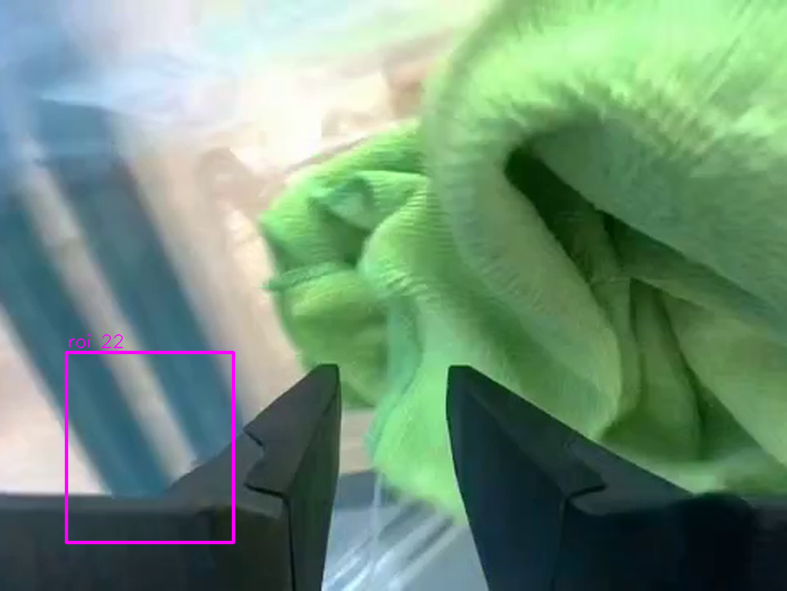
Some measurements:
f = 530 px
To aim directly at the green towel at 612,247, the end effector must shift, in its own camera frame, up.
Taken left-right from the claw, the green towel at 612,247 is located 2.1 inches to the right.
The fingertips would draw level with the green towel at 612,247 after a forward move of 1.1 inches.
